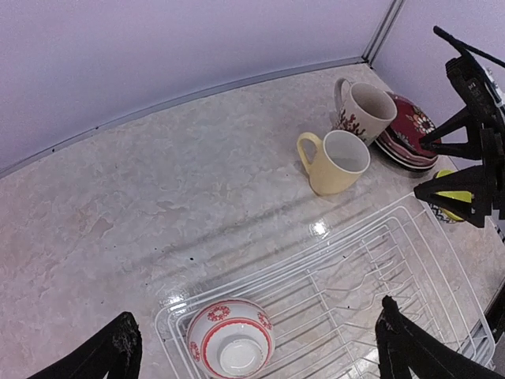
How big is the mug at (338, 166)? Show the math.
Physical size ≈ 9.3 cm
Endpoints: (327, 134), (347, 188)
Apparent size = √((347 - 327)² + (188 - 134)²) = 58 px
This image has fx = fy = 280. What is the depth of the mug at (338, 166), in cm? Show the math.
Depth = focal length × physical size / apparent size = 280 × 9.3 / 58 = 44.9 cm
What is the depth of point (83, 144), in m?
0.462
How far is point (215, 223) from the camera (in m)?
0.430
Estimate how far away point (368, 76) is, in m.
0.697
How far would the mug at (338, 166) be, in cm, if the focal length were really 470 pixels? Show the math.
Depth = focal length × physical size / apparent size = 470 × 9.3 / 58 = 75.4 cm
